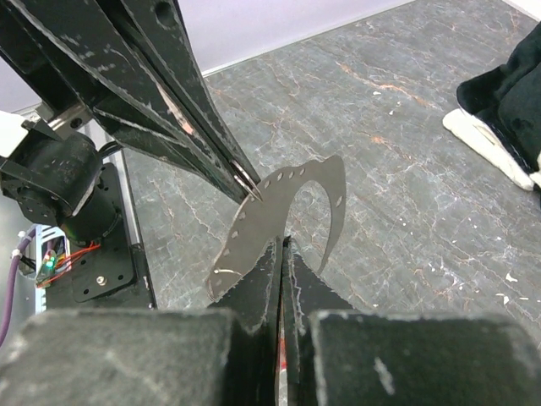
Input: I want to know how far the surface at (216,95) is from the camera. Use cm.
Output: The camera is 59.2 centimeters from the surface at (216,95).
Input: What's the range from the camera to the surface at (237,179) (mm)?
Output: 158 millimeters.
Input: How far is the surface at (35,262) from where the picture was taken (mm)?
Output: Maybe 457 millimeters.
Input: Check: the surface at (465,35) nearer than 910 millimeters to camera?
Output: yes
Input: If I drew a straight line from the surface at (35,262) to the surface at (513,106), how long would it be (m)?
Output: roughly 0.602 meters
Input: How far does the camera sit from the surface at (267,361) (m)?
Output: Estimated at 0.048 meters.
